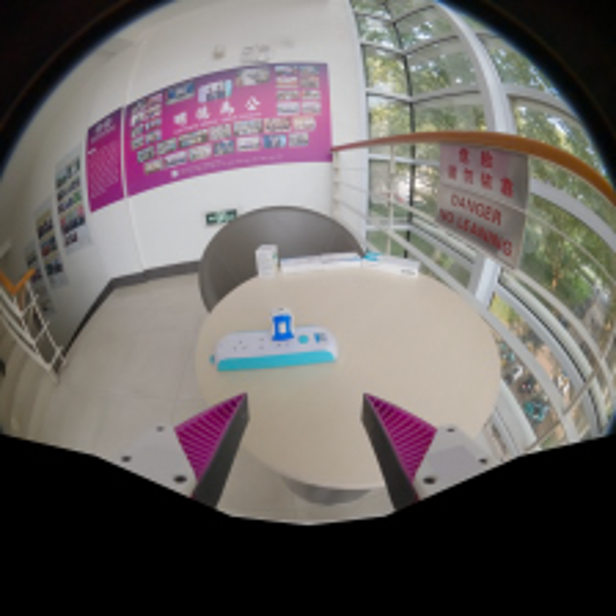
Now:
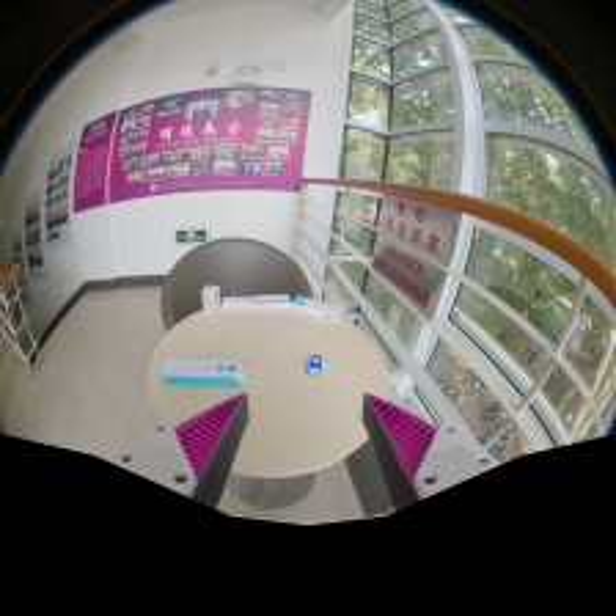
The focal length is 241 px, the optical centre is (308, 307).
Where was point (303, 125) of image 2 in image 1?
[325, 95]
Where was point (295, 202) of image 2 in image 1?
[328, 171]
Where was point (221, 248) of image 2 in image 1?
[261, 218]
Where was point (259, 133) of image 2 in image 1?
[281, 107]
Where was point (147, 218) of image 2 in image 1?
[171, 205]
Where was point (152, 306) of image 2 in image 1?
[188, 293]
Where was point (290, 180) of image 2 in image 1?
[320, 149]
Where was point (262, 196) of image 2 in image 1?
[293, 169]
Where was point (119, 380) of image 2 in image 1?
[156, 375]
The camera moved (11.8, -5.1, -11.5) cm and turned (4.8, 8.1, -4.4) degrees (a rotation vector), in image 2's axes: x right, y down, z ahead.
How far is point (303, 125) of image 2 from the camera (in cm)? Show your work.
Match in image 1: (325, 95)
Lens distortion: too large to triangulate
Estimated depth ≈ 192.4 cm
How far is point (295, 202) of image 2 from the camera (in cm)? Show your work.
Match in image 1: (328, 171)
Lens distortion: too large to triangulate
Estimated depth ≈ 236.0 cm
